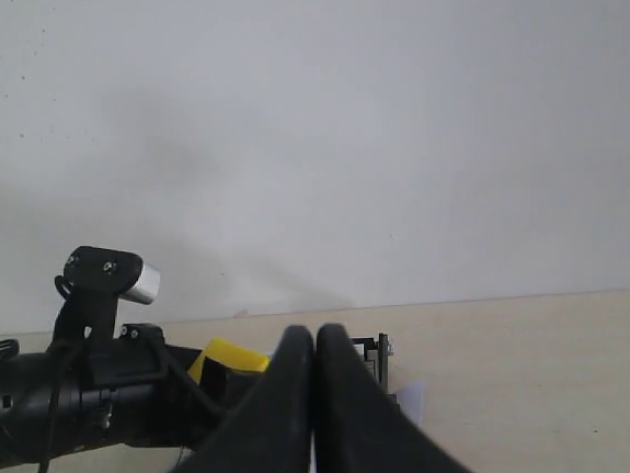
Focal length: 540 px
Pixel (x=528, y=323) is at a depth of 63.3 cm.
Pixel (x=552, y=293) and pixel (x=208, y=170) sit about 44.7 cm from each other.
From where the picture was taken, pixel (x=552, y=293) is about 67.6 cm away.
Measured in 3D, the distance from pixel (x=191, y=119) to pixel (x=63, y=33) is 16.4 cm.
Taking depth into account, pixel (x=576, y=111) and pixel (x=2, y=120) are 65.6 cm apart.
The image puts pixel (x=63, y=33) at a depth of 59.5 cm.
